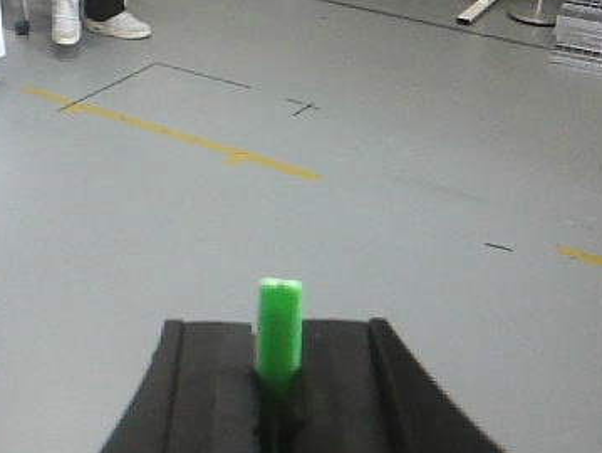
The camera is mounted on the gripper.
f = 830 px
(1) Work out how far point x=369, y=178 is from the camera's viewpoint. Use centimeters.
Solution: 237.1 centimeters or so.
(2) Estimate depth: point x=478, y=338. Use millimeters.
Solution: I'd estimate 1802 millimeters.
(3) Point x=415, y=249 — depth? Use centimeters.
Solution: 207.8 centimeters, roughly.
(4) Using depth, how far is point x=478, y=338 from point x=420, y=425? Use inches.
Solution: The distance is about 69.3 inches.
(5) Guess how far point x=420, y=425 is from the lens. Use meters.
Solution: It's 0.093 meters away.
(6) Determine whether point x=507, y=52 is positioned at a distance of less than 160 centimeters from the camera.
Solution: no
